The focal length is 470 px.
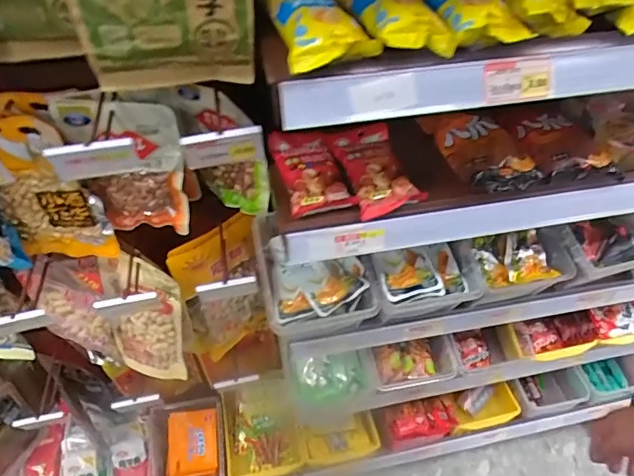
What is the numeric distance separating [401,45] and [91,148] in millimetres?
310

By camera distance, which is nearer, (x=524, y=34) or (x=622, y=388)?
(x=524, y=34)

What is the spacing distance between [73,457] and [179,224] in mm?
698

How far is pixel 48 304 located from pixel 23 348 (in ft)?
0.480

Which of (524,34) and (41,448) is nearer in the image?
(524,34)

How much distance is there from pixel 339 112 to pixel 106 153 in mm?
232

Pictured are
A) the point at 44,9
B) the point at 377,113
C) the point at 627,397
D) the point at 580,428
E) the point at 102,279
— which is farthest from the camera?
the point at 580,428

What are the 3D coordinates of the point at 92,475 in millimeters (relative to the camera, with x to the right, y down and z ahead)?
(-495, 524, 1047)

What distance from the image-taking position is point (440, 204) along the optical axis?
1.975 ft

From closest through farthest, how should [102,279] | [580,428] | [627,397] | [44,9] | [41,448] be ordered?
[44,9], [102,279], [41,448], [627,397], [580,428]

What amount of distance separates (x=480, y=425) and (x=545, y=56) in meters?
0.943

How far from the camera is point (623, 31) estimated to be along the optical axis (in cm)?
48.9

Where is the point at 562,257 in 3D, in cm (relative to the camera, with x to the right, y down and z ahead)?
(41.5, 3.3, 80.2)

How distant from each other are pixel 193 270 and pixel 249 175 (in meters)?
0.189

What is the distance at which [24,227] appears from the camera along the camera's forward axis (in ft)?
2.202

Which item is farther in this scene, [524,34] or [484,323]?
[484,323]

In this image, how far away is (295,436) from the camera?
1168mm

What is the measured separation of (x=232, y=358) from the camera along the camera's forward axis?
1106 millimetres

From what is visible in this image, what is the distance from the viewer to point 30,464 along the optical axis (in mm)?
1066

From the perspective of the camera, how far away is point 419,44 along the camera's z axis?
0.447 meters

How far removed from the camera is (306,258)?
1.941 ft

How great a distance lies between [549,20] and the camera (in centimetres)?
46.5

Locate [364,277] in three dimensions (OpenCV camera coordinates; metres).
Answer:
(0.072, 0.059, 0.717)
